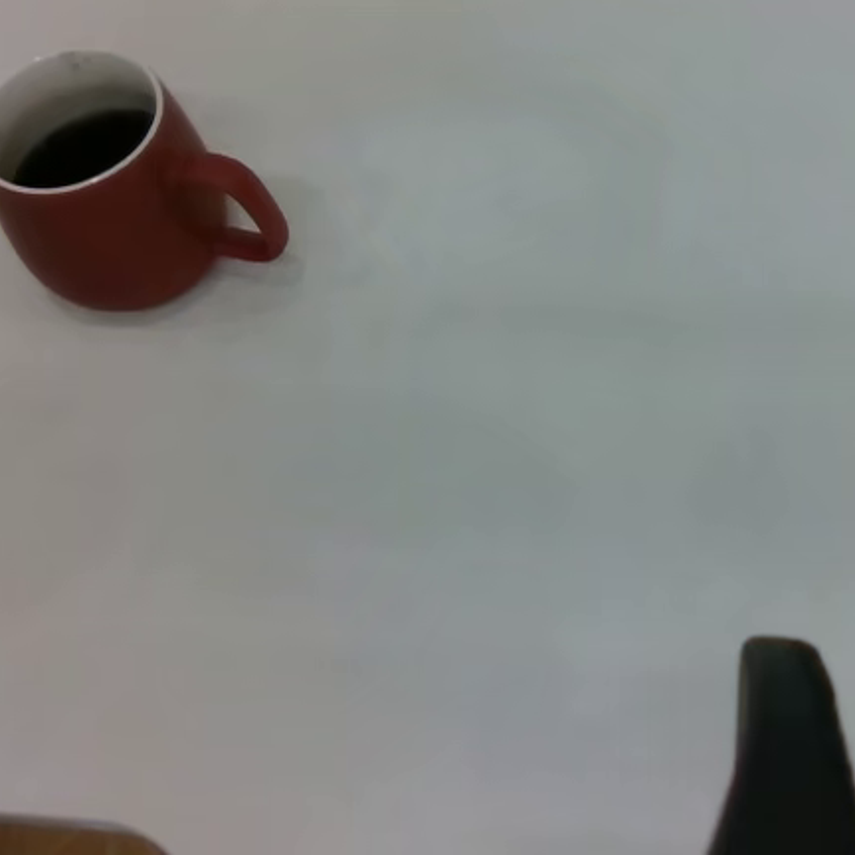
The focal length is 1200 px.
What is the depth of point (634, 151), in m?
0.622
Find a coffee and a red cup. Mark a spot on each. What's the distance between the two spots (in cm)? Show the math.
Coffee: at (80, 151), depth ~ 57.1 cm
Red cup: at (119, 240), depth ~ 53.0 cm
Difference in the image plane ~ 5.8 cm
Depth difference = 57.1 - 53.0 = 4.1 cm
Total distance = sqrt(difference in the image plane**2 + depth difference**2) = sqrt(5.8**2 + 4.1**2) = 7.1 cm
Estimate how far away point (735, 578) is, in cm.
50.8
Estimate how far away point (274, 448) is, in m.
0.537
